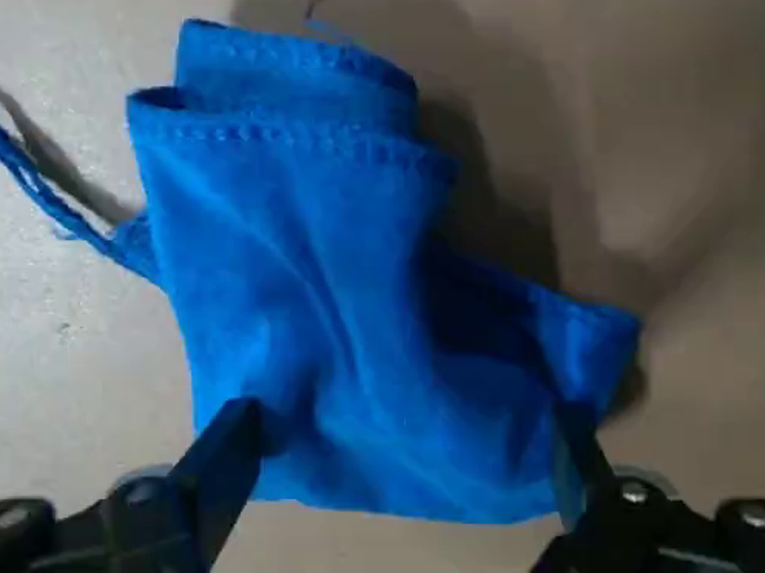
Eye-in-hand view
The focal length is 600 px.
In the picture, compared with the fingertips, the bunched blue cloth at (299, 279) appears higher.
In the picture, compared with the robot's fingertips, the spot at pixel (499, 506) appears lower.
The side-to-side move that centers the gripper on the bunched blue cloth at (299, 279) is 2.2 centimetres left.
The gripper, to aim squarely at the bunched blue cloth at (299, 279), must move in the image up.
